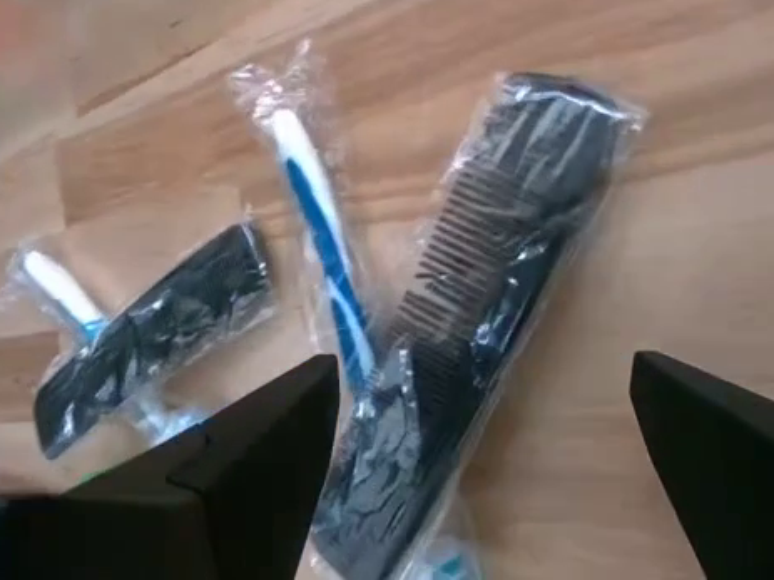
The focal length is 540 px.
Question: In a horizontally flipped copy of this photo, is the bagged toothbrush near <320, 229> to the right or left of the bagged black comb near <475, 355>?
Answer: right

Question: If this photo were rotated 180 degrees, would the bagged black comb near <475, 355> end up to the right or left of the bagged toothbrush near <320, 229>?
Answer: left

